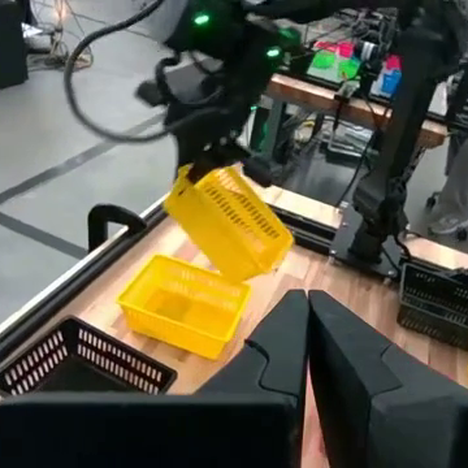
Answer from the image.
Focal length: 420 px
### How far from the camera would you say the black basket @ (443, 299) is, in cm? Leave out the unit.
73.4

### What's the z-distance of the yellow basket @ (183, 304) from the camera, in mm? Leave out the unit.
606

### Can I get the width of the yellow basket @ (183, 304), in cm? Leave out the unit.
15.5

